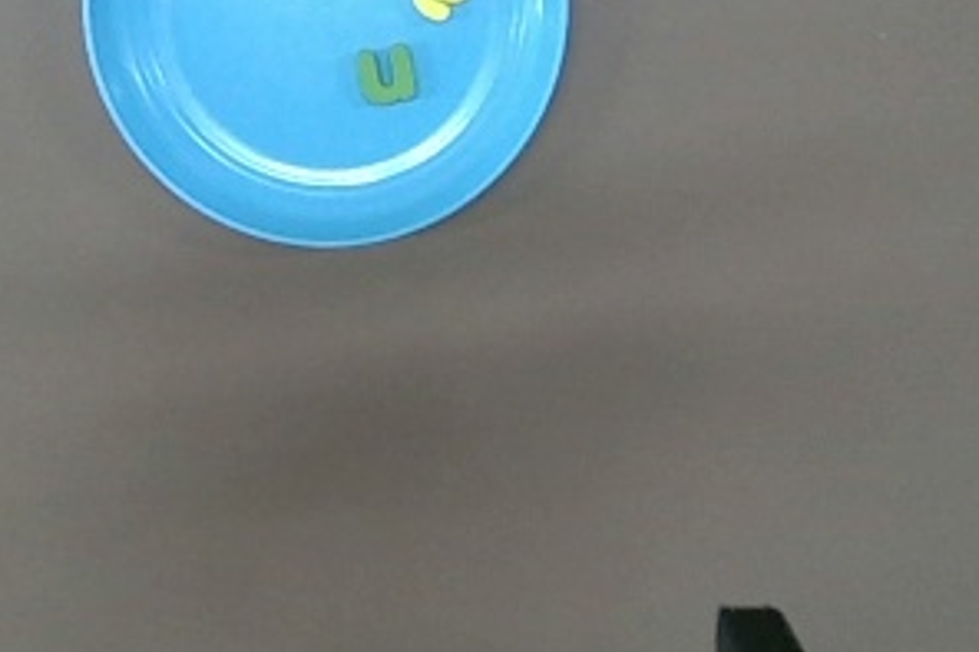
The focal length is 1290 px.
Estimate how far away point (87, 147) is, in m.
0.555
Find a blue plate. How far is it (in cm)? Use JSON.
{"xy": [246, 4], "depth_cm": 54.0}
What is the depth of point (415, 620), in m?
0.591
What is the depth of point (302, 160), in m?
0.549
